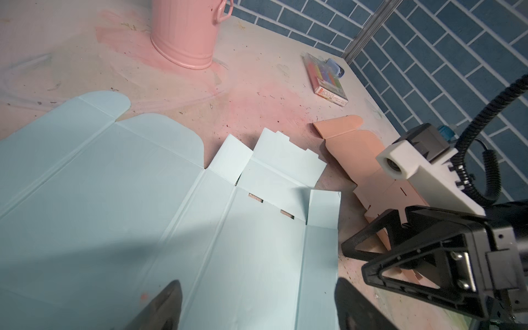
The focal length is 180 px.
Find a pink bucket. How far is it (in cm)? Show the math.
Location: (186, 21)
Endpoints: (151, 34), (217, 34)
Size in the image = 217 - 151 = 66 px
Actual size: about 9.2 cm
Distance from the camera = focal length * actual size / size in the image = 180 * 9.2 / 66 = 25.1 cm
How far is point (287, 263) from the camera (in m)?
0.209
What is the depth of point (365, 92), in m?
0.645
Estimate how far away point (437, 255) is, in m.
0.153
